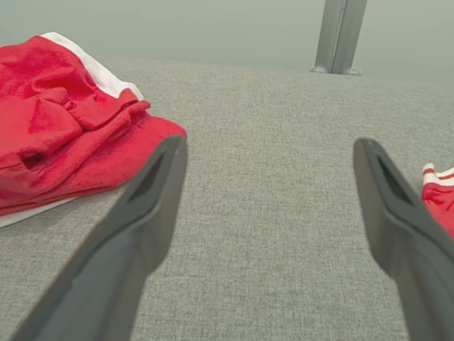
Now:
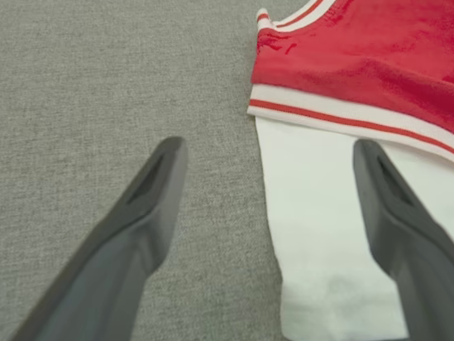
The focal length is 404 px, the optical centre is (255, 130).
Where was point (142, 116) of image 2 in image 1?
[334, 260]
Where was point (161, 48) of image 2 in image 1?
[343, 190]
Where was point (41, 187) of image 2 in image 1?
[257, 318]
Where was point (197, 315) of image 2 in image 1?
out of view
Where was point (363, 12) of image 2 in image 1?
out of view
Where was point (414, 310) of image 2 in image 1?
on the gripper
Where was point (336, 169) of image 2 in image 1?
out of view
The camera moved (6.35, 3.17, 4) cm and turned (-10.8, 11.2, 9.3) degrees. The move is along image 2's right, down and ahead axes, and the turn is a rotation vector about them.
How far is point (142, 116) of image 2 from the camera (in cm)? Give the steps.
Same point in image 1: (334, 260)
Lens distortion: small
Corrected for the turn = (334, 260) rotated by (10.8, -11.2, -9.3) degrees = (265, 171)
Shift in x = 265 - 142 = 123 px
Pixels from centre = 265 - 255 = 10 px
Depth = (focal length * move right - pixels from centre * move ahead) / shift = (404 * 6.35 - 10 * 4) / 123 = (2565.4 - 40) / 123 = 2525.4 / 123 = 20.5 cm
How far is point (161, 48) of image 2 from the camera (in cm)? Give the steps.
Same point in image 1: (343, 190)
Lens distortion: small
Corrected for the turn = (343, 190) rotated by (10.8, -11.2, -9.3) degrees = (265, 105)
Shift in x = 265 - 161 = 104 px
Pixels from centre = 265 - 255 = 10 px
Depth = (focal length * move right - pixels from centre * move ahead) / shift = (404 * 6.35 - 10 * 4) / 104 = (2565.4 - 40) / 104 = 2525.4 / 104 = 24.3 cm
